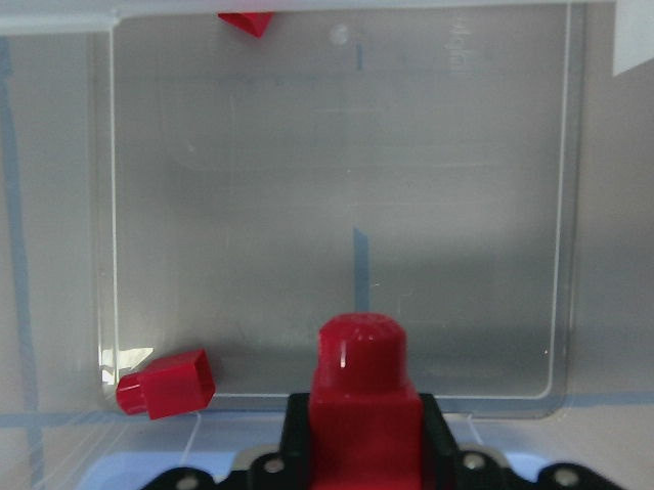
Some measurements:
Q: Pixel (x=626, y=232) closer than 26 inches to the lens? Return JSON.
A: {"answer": true}
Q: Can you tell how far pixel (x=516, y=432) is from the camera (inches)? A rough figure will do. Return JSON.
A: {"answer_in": 13}
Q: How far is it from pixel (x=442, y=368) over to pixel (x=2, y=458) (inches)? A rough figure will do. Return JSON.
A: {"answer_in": 12}
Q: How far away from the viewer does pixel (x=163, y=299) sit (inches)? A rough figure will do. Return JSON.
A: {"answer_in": 13}
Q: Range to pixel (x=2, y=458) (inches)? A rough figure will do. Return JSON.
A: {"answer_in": 13}
